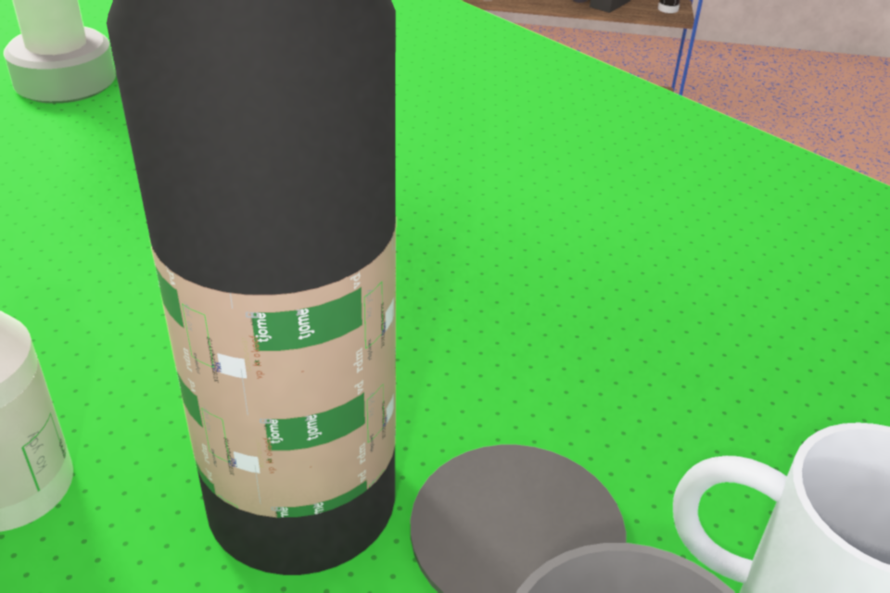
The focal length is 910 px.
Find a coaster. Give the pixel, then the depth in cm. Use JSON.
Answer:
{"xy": [506, 517], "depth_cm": 41.7}

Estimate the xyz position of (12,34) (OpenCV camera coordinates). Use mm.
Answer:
(-389, -235, 820)

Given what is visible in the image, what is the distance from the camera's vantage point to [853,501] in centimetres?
36.9

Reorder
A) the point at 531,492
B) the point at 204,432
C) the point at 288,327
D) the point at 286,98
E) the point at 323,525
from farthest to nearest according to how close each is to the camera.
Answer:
the point at 531,492 → the point at 323,525 → the point at 204,432 → the point at 288,327 → the point at 286,98

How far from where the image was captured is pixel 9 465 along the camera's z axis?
0.387m

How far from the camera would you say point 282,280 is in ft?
0.966

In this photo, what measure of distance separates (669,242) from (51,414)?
0.388 m

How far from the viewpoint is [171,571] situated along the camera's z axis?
0.393m

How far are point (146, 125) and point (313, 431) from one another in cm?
13.0

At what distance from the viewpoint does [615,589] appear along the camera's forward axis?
11.94 inches

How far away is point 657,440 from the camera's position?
1.518 feet

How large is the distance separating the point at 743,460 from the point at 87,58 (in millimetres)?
591

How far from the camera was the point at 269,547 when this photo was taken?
15.05 inches

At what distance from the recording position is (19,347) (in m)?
0.375

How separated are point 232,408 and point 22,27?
0.508 meters

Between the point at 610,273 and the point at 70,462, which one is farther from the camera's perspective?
the point at 610,273

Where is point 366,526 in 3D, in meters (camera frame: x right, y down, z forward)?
(-0.034, 0.100, 0.396)

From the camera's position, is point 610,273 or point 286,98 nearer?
point 286,98
